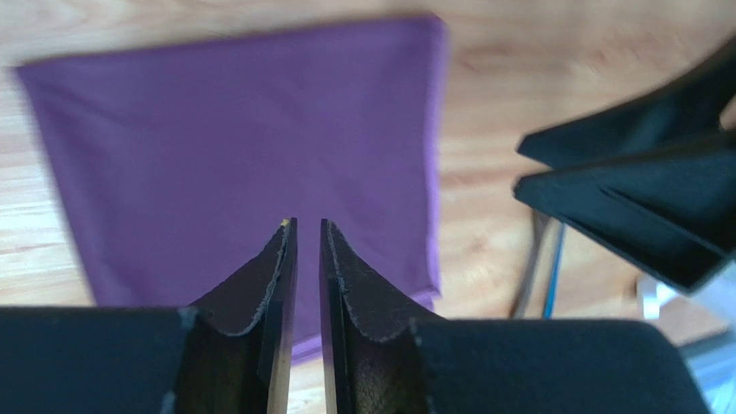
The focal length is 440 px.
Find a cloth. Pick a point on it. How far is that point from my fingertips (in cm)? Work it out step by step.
Where the fingertips would meet: at (308, 231), depth: about 14.9 cm
Cloth: at (213, 138), depth: about 26.8 cm
Ahead = object depth - fingertip depth = 26.8 - 14.9 = 11.9 cm
Right of the fingertips: about -5.9 cm
Down from the fingertips: about -4.2 cm
Distance = sqrt(ahead^2 + right^2 + down^2) = sqrt(11.9^2 + (-5.9)^2 + (-4.2)^2) = 13.9 cm
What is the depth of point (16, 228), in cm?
24.3
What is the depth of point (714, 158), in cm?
16.5
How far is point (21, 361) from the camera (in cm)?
3.1
